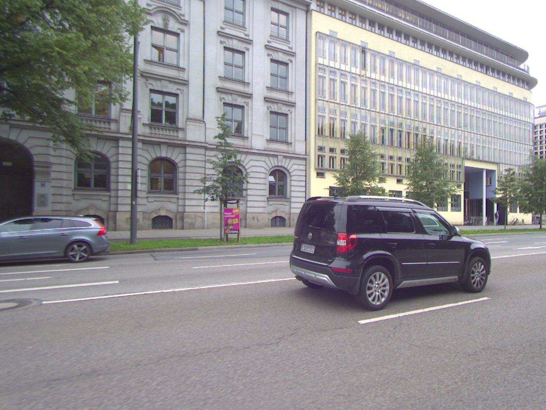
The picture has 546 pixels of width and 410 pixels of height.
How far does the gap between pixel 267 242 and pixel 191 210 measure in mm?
20448

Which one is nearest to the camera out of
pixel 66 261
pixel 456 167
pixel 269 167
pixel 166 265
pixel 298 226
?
pixel 298 226

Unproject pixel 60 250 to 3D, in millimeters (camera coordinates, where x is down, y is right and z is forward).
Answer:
(1311, -6399, 10674)

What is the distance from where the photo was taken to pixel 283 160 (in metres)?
28.7

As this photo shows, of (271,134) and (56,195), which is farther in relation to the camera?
(271,134)

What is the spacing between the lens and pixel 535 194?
31548 millimetres

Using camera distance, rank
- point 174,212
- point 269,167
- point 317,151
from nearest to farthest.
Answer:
point 174,212 → point 269,167 → point 317,151

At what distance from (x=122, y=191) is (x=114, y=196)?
23.4 inches

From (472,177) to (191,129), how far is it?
1563 inches

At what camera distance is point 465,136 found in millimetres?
40497

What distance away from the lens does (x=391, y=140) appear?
3443 cm

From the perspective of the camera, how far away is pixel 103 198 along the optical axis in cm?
2248

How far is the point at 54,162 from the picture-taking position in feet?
68.7

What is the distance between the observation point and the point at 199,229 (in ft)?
72.9

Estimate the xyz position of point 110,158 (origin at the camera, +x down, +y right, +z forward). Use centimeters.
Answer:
(-285, -1044, 2257)

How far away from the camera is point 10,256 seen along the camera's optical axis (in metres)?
10.2

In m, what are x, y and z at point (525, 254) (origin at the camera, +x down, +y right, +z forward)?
(1.50, 8.04, 10.59)

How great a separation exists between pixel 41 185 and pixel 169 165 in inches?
312

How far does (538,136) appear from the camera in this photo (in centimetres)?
6879

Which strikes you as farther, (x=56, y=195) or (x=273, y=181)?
(x=273, y=181)

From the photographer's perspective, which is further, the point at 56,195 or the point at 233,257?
the point at 56,195

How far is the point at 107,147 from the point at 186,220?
264 inches

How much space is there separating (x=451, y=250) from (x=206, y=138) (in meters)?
21.8
